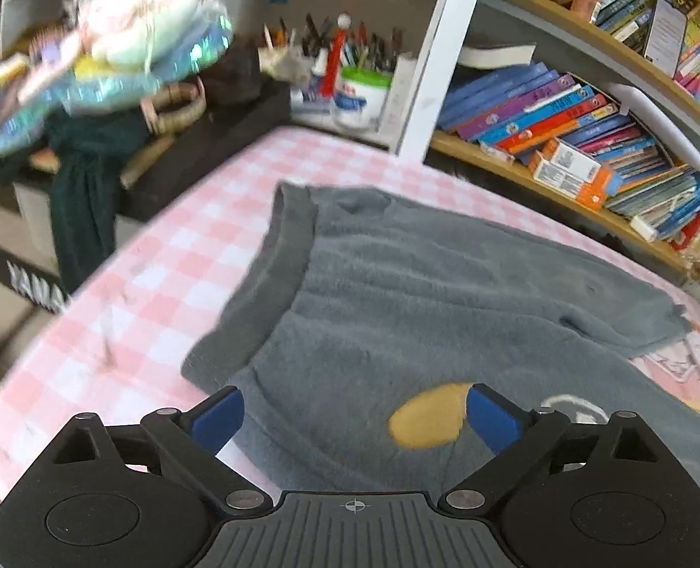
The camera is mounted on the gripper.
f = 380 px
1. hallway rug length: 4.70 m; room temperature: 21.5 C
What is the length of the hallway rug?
4.70 m
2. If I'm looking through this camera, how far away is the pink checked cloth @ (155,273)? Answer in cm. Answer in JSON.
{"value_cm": 26.2}
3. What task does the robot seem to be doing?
Folding or handling a garment
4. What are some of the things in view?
Grey garment, checked cloth, books, shelves, pens, gripper
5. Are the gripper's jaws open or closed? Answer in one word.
Open
